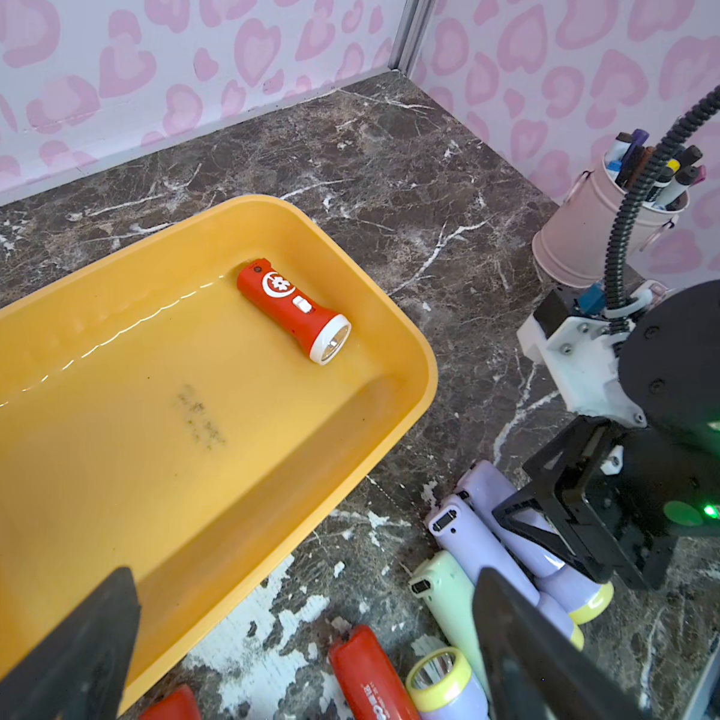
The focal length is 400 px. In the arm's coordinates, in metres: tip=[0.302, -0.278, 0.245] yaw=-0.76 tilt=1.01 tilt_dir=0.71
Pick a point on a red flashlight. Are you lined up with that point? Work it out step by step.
Red flashlight: at (318, 326)
Where the gripper would land if lowered vertically: (253, 602)
Error right in the picture ≈ 0.042 m
Error up in the picture ≈ 0.197 m
Picture right, in the arm's axes = (cos(yaw), sin(yaw)) = (cos(-0.76), sin(-0.76)) = (0.725, -0.689)
Picture up, in the arm's axes = (-sin(yaw), cos(yaw)) = (0.689, 0.725)
Move = error right × picture right + error up × picture up = 0.042 × (0.725, -0.689) + 0.197 × (0.689, 0.725) = (0.166, 0.114) m
Target = tip + move = (0.302, -0.278) + (0.166, 0.114) = (0.468, -0.164) m
Distance to move = √(0.166² + 0.114²) = 0.201 m
Lined up (within 0.02 m)? 0.201 ≥ 0.02, so no
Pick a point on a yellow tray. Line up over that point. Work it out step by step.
Yellow tray: at (122, 426)
Where the gripper would land if lowered vertically: (253, 602)
Error right in the picture ≈ -0.115 m
Error up in the picture ≈ 0.118 m
Picture right, in the arm's axes = (cos(yaw), sin(yaw)) = (cos(-0.76), sin(-0.76)) = (0.725, -0.689)
Picture up, in the arm's axes = (-sin(yaw), cos(yaw)) = (0.689, 0.725)
Move = error right × picture right + error up × picture up = -0.115 × (0.725, -0.689) + 0.118 × (0.689, 0.725) = (-0.002, 0.165) m
Target = tip + move = (0.302, -0.278) + (-0.002, 0.165) = (0.300, -0.113) m
Distance to move = √((-0.002)² + 0.165²) = 0.165 m
Lined up to begin with (within 0.02 m)? 0.165 ≥ 0.02, so no
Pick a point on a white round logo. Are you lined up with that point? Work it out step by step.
White round logo: at (278, 288)
Where the gripper would land if lowered vertically: (253, 602)
Error right in the picture ≈ 0.005 m
Error up in the picture ≈ 0.238 m
Picture right, in the arm's axes = (cos(yaw), sin(yaw)) = (cos(-0.76), sin(-0.76)) = (0.725, -0.689)
Picture up, in the arm's axes = (-sin(yaw), cos(yaw)) = (0.689, 0.725)
Move = error right × picture right + error up × picture up = 0.005 × (0.725, -0.689) + 0.238 × (0.689, 0.725) = (0.168, 0.169) m
Target = tip + move = (0.302, -0.278) + (0.168, 0.169) = (0.470, -0.109) m
Distance to move = √(0.168² + 0.169²) = 0.238 m
Lined up (within 0.02 m)? 0.238 ≥ 0.02, so no
